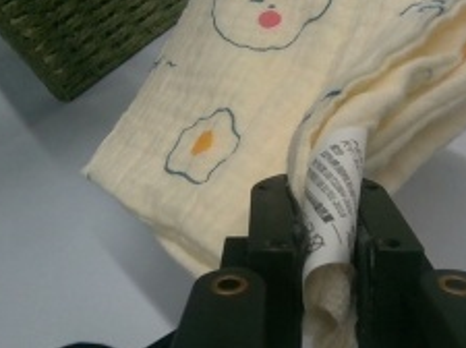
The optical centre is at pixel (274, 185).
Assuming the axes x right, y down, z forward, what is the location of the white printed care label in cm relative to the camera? [1.2, -0.2, 9.0]
